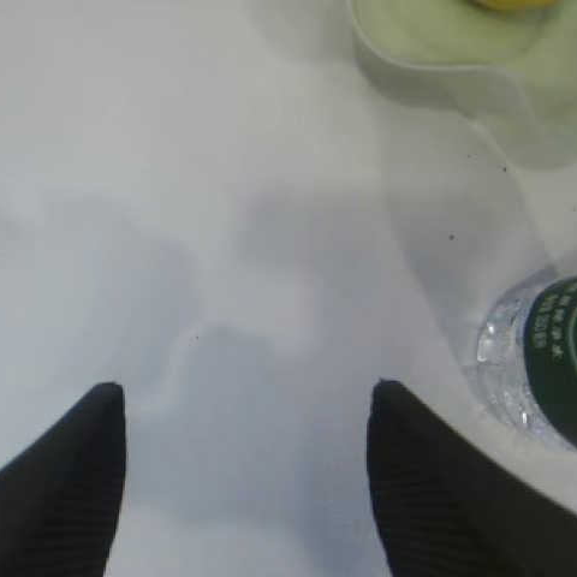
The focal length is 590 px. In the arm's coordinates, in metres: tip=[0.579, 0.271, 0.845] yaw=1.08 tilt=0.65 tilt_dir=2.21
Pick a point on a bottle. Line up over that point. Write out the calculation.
Bottle: at (547, 343)
Where the gripper would land: (170, 413)
Error right in the picture ≈ 0.110 m
Error up in the picture ≈ 0.024 m
Picture right, in the arm's axes = (cos(yaw), sin(yaw)) = (cos(1.08), sin(1.08)) = (0.471, 0.882)
Picture up, in the arm's axes = (-sin(yaw), cos(yaw)) = (-0.882, 0.471)
Move = error right × picture right + error up × picture up = 0.110 × (0.471, 0.882) + 0.024 × (-0.882, 0.471) = (0.031, 0.108) m
New position = tip + move = (0.579, 0.271) + (0.031, 0.108) = (0.610, 0.379) m
Distance to move = √(0.031² + 0.108²) = 0.112 m
Lined up before moving (within 0.02 m)? 0.112 ≥ 0.02, so no
